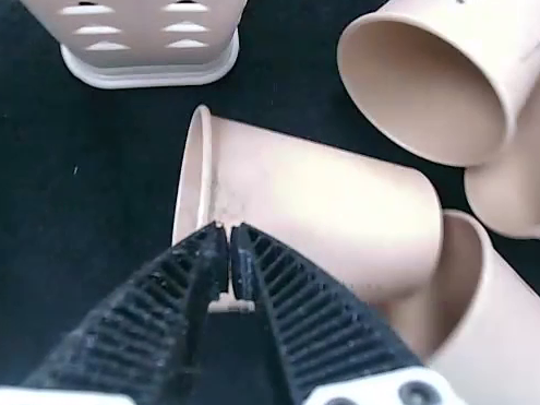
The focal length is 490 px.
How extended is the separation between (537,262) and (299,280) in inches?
6.77

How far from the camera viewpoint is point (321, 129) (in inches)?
8.61

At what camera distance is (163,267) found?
11.2cm

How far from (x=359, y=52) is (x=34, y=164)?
0.468 feet

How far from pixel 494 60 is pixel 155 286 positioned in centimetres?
12.8

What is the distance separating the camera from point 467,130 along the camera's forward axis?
0.209m

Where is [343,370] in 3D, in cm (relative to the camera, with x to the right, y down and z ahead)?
(1.3, 2.9, 8.9)

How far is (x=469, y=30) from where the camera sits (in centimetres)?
16.0

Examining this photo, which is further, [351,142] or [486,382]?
[351,142]

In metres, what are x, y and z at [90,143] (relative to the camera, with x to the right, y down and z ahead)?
(-0.075, -0.025, 0.206)

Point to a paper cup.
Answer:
(316,213)

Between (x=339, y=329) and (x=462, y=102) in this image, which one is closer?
(x=339, y=329)

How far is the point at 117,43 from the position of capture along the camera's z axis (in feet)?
0.553

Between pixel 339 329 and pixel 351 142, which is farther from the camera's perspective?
pixel 351 142

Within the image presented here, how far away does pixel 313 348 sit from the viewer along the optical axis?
9.2cm

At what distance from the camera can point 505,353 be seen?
0.162 m

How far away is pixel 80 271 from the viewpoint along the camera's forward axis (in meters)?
0.207
